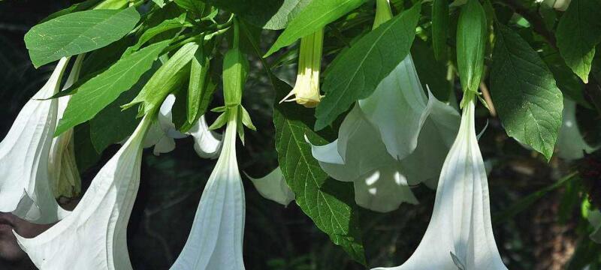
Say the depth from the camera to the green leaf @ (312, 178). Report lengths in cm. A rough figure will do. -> about 122 centimetres
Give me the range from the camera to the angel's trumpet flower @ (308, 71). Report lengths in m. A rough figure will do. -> about 1.19 metres
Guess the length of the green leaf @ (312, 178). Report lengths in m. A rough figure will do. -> about 0.20 metres
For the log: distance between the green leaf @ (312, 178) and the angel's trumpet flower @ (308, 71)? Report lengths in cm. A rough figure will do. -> about 11 centimetres
